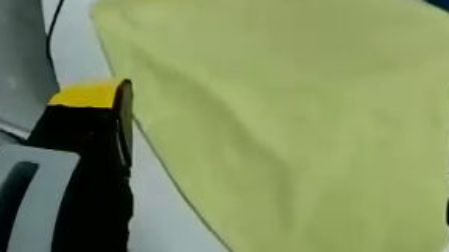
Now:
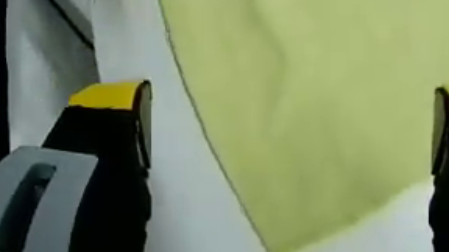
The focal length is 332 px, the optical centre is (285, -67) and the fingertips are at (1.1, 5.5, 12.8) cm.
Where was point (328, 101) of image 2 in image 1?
[337, 193]
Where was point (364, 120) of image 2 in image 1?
[377, 200]
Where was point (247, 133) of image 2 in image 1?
[271, 241]
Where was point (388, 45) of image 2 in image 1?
[376, 126]
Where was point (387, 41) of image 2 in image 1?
[375, 124]
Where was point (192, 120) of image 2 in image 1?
[217, 246]
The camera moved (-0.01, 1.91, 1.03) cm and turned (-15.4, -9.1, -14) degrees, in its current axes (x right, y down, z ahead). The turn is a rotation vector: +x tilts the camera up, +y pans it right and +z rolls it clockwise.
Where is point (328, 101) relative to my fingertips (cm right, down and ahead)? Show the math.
Same point in image 1: (337, 193)
Lens distortion: too large to triangulate
Estimated depth ≈ 16.6 cm
Right of the camera ≈ 2.4 cm
Down from the camera ≈ 9.4 cm
Offset = (right, down, depth) - fingertips = (2.4, 9.4, 16.6) - (1.1, 5.5, 12.8) = (1.3, 3.9, 3.8) cm
Would closing now pinch that exact spot? no
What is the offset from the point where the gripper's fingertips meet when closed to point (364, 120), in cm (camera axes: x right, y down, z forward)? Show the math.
Same point in image 1: (377, 200)
Lens distortion: too large to triangulate
Estimated depth ≈ 15.6 cm
Right of the camera ≈ 4.3 cm
Down from the camera ≈ 10.2 cm
Offset = (right, down, depth) - fingertips = (4.3, 10.2, 15.6) - (1.1, 5.5, 12.8) = (3.2, 4.7, 2.8) cm
Would closing now pinch that exact spot? no
